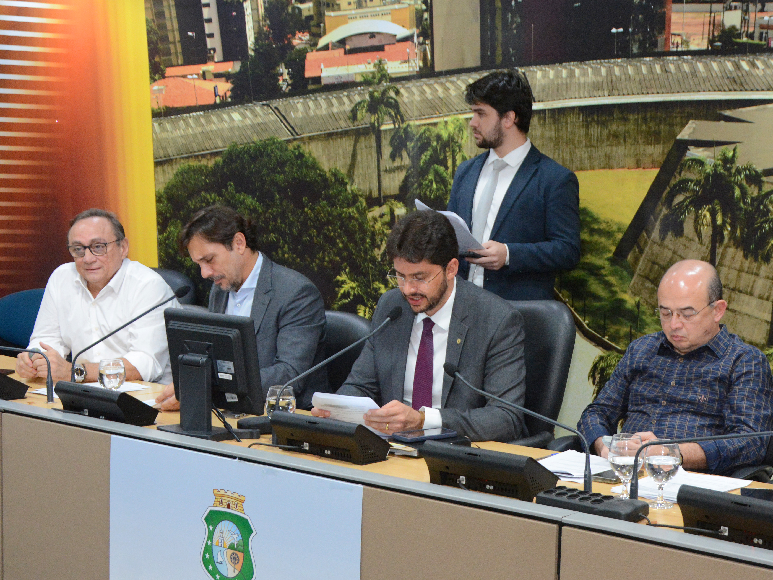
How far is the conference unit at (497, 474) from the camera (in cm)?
242.9
